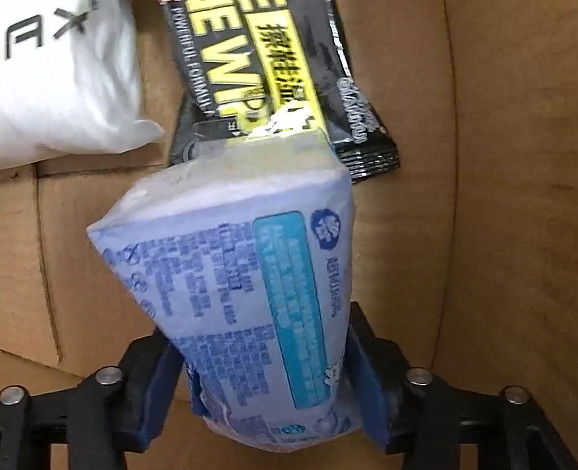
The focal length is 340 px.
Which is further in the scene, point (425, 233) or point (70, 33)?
point (425, 233)

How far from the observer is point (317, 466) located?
0.391 feet

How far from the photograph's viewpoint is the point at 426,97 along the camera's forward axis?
11.3cm

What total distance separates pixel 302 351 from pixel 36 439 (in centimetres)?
6.9

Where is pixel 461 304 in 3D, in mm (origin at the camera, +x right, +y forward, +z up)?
(64, 114, -26)

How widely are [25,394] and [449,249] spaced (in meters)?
0.144

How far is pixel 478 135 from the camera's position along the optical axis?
99 millimetres

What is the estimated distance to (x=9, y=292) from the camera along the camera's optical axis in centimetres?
15.2

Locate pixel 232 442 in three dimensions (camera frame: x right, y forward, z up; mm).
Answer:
(-23, 133, -93)

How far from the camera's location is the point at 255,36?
0.092 metres

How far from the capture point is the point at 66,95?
86 mm

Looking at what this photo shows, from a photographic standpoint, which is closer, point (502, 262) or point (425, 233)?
point (502, 262)

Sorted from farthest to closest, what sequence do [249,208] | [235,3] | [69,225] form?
[69,225] > [235,3] > [249,208]

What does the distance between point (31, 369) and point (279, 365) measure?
0.176 m

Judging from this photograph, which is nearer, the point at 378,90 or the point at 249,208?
the point at 249,208

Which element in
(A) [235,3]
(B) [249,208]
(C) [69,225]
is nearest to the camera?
(B) [249,208]

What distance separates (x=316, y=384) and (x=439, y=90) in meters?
0.108

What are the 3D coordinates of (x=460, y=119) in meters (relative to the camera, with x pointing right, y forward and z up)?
(0.064, 0.111, 0.041)

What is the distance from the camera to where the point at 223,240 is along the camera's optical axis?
0.226ft

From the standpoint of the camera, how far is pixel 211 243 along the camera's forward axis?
0.069m

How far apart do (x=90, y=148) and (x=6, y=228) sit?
10.0 cm

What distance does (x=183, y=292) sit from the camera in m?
0.074

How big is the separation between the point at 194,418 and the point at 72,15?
17.6cm
